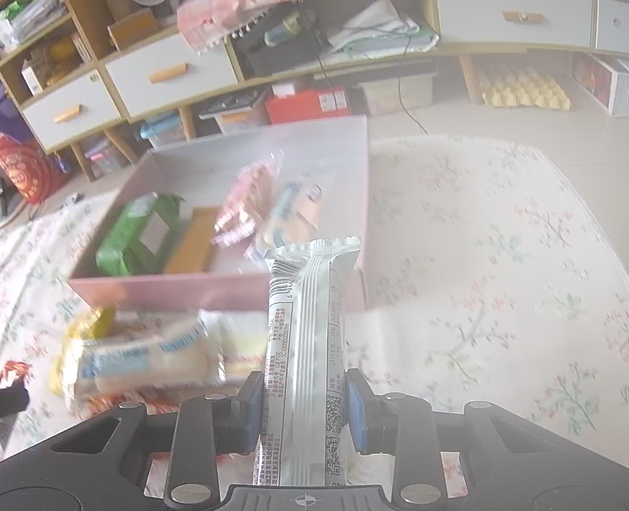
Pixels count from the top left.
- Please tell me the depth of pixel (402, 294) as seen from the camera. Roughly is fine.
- 27 cm
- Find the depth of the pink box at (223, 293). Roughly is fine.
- 27 cm
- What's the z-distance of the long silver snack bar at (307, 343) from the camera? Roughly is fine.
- 13 cm
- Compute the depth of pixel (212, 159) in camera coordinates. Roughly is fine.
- 42 cm
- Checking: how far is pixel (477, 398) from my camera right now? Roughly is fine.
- 21 cm
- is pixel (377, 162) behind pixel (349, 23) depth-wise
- no
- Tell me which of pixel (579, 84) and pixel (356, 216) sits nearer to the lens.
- pixel (356, 216)
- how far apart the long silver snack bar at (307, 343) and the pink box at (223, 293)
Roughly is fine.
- 16 cm
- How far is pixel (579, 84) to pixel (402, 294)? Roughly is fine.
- 133 cm
